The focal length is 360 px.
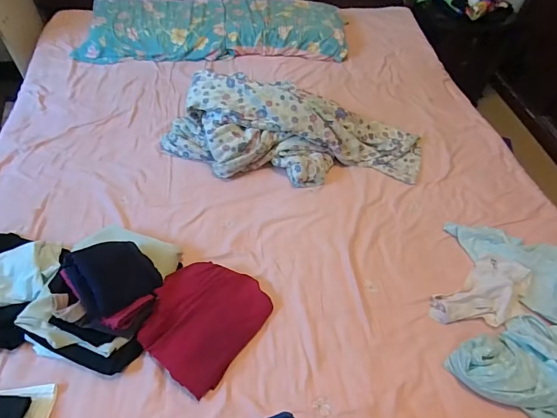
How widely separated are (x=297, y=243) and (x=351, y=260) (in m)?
0.157

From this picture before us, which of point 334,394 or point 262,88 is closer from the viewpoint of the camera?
point 334,394

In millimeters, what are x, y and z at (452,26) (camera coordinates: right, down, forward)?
(847, -887, 1740)

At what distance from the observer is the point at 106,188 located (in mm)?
1101

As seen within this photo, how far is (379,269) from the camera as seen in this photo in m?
0.971

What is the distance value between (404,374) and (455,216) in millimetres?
506

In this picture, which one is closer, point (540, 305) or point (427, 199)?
point (540, 305)

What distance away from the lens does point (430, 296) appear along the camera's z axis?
91.1 cm

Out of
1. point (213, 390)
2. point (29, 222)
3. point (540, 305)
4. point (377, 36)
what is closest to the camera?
point (213, 390)

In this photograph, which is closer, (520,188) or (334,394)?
(334,394)

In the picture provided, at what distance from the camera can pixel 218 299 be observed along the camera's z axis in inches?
33.34

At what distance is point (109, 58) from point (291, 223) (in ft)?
3.497

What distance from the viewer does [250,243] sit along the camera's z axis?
3.296 feet

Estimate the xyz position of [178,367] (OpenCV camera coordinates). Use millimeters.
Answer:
(-217, 342, 777)

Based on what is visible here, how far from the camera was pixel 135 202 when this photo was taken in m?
1.077

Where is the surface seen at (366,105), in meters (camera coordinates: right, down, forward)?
(0.338, -0.400, 1.385)

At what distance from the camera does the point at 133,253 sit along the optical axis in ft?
2.785

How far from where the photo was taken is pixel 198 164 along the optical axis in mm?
1177

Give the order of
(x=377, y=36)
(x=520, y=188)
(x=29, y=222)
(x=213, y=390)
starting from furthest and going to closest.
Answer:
(x=377, y=36) → (x=520, y=188) → (x=29, y=222) → (x=213, y=390)

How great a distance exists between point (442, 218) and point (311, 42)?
0.937 m

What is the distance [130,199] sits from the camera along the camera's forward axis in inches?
42.59

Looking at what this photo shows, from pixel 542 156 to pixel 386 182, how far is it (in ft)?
4.649

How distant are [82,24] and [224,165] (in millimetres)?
1100
